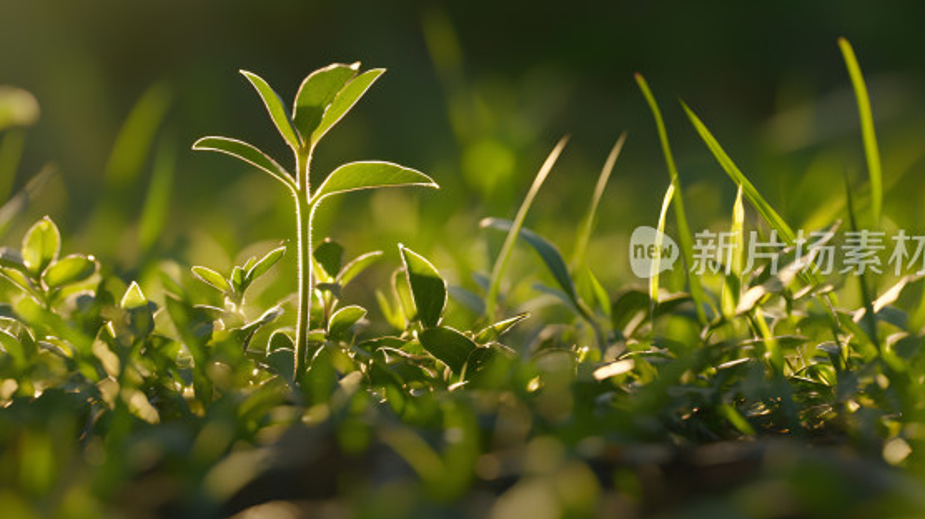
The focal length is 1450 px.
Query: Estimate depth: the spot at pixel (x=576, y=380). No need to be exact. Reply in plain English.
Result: 29 centimetres.
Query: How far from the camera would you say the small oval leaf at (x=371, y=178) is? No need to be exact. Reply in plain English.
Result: 30 centimetres from the camera.
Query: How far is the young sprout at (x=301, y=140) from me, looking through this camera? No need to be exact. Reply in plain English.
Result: Close to 30 centimetres.
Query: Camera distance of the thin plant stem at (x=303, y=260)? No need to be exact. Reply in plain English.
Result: Around 30 centimetres.
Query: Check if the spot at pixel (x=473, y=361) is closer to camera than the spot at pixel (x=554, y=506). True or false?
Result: False.
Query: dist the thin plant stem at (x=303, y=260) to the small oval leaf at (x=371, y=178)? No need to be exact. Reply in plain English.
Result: 2 centimetres or so.
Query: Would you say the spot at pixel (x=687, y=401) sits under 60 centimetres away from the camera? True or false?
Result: True.
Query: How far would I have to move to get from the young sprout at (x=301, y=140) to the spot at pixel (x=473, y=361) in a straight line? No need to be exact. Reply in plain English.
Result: approx 6 centimetres
